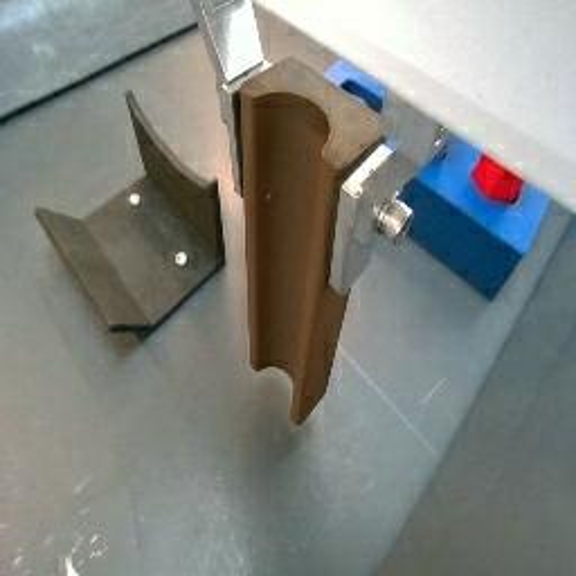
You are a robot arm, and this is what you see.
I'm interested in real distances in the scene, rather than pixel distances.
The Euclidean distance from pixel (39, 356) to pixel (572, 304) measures 16.5 in.
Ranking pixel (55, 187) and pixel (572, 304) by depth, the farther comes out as pixel (55, 187).
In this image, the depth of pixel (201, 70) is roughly 17.9 in.
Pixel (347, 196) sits 4.2 in from the camera.
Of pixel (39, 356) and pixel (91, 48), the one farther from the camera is pixel (91, 48).
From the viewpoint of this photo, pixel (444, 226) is 12.1 in away.
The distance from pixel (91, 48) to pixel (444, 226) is 17.3 in.
